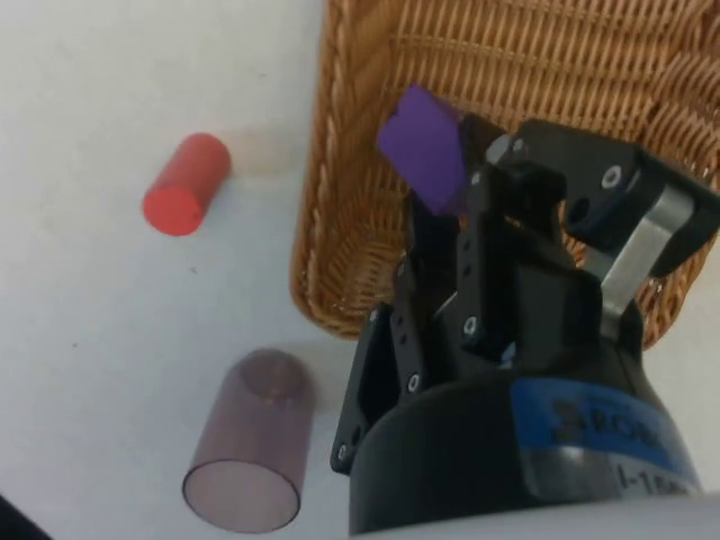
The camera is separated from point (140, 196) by 39.8 centimetres.
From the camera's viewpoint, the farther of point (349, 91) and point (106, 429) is point (106, 429).
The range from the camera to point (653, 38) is 31.5 centimetres.
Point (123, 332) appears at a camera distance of 46.3 centimetres.
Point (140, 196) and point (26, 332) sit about 14.9 centimetres from each other.
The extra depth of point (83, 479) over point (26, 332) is 9.5 centimetres.
